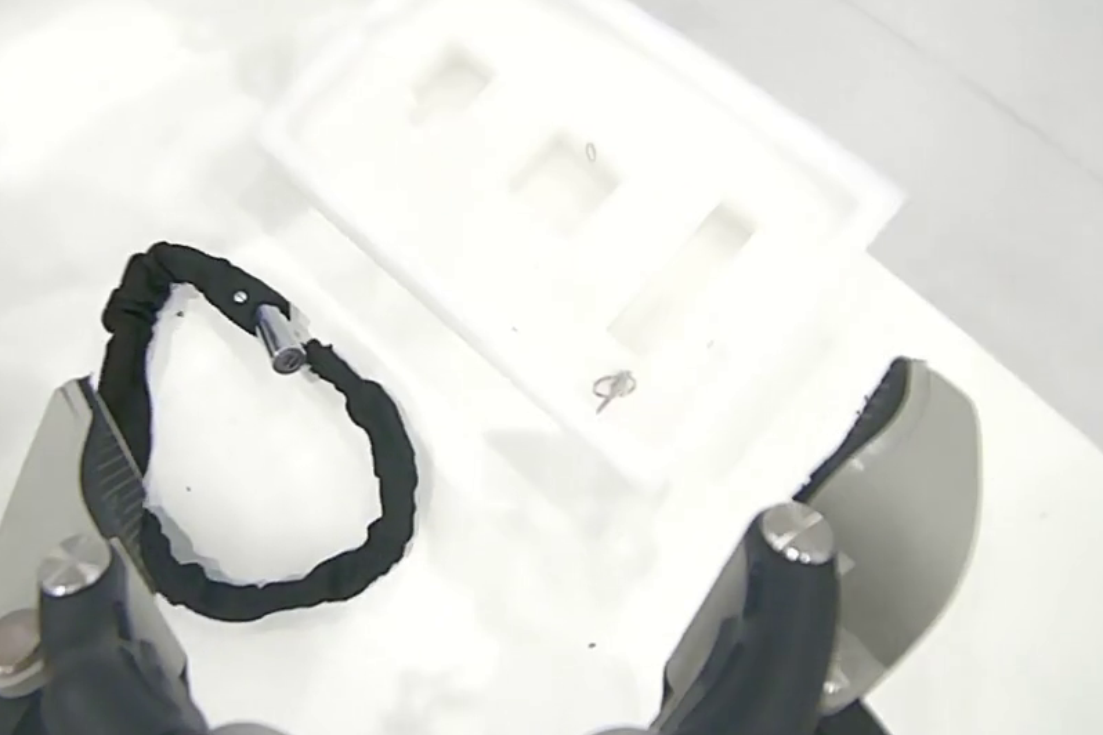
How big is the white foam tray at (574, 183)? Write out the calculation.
Real size ≈ 30.2 cm
Opposite edges: (369, 10), (784, 353)
Size in pixels = √((784 - 369)² + (353 - 10)²) = 538 px
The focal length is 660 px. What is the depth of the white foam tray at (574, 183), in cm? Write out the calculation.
Depth = focal length · real size / size in pixels = 660 · 30.2 / 538 = 37.0 cm
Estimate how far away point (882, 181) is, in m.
0.330
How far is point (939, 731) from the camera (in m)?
0.310
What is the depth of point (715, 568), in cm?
34.1
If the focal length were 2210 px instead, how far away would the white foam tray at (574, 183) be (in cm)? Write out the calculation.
Depth = focal length · real size / size in pixels = 2210 · 30.2 / 538 = 124.1 cm
